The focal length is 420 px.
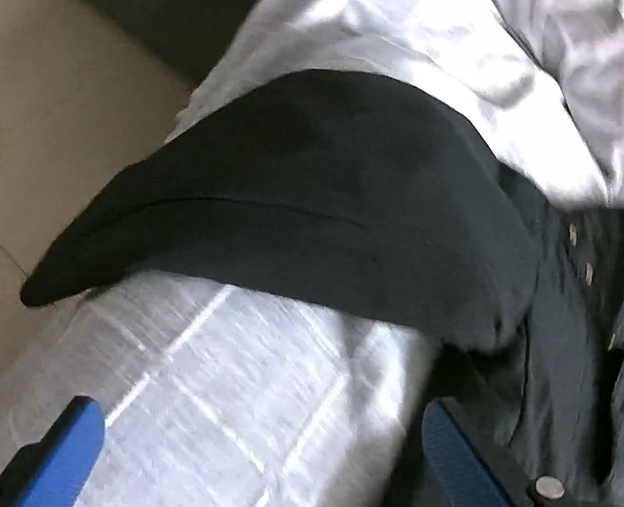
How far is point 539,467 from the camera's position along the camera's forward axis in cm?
21.3

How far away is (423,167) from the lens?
0.743 feet

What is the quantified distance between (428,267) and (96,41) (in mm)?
796

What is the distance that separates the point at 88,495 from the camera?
0.111 metres

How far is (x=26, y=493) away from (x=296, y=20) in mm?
404

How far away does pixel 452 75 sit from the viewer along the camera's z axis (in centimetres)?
36.5

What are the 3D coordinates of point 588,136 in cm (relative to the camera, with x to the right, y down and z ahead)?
(36.4, -16.0, 44.7)

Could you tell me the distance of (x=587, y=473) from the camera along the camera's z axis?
24.4cm

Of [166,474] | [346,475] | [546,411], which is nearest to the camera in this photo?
[166,474]

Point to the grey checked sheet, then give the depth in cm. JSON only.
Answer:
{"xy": [211, 471], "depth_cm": 14.0}

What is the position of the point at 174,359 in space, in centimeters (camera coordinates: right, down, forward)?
(-5.2, 4.0, 15.0)

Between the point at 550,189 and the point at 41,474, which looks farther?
the point at 550,189

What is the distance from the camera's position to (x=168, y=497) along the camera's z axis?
0.417ft

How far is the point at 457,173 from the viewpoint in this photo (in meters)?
0.237

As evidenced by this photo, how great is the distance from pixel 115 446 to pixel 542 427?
24.3 centimetres

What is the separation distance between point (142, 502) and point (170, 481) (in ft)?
0.044

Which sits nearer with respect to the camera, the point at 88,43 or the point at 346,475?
the point at 346,475

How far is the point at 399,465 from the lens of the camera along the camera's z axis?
7.49 inches
